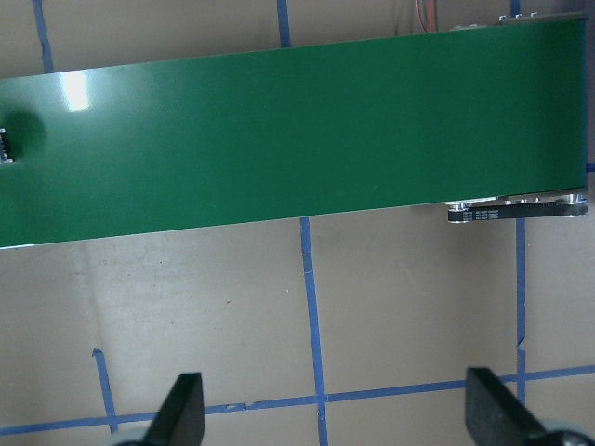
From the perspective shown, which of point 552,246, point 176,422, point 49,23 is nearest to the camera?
point 176,422

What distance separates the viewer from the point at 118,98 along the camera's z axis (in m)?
0.383

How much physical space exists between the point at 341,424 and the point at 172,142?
1.229 feet

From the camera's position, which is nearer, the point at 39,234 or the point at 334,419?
the point at 39,234

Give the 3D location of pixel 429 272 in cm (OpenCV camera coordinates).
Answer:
(14.7, 5.6, 48.6)

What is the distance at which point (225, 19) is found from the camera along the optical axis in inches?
17.14

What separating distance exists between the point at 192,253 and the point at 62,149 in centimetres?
16.3

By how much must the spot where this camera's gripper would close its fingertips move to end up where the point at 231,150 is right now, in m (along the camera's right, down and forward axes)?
(-0.073, -0.123, 0.231)

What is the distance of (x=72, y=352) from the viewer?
0.492 m

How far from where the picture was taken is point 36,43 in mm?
435

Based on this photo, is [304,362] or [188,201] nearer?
[188,201]

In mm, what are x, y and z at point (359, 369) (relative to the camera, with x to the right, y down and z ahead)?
(70, 170, 504)

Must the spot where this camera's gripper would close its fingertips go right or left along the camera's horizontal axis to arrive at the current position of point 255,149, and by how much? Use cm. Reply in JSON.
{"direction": "left", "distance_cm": 5.2}

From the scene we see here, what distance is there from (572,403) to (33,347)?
0.638m

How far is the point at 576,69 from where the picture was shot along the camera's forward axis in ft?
1.262

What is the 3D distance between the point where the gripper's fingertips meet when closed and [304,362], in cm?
35.6

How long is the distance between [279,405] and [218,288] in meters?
0.159

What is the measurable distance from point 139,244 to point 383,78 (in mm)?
305

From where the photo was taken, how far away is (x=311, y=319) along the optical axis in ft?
1.614

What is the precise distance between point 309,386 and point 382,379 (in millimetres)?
86

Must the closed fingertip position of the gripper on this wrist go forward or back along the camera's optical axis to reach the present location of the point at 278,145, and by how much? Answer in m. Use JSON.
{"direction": "forward", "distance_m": 0.230}

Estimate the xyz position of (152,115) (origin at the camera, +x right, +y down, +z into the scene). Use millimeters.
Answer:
(-131, -96, 386)

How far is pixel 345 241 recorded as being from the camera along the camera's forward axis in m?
0.477

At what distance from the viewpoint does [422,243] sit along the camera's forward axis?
18.91 inches

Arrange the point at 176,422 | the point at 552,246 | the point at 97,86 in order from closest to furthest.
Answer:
the point at 176,422
the point at 97,86
the point at 552,246

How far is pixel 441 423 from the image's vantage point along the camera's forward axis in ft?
1.700

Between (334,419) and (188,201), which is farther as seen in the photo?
(334,419)
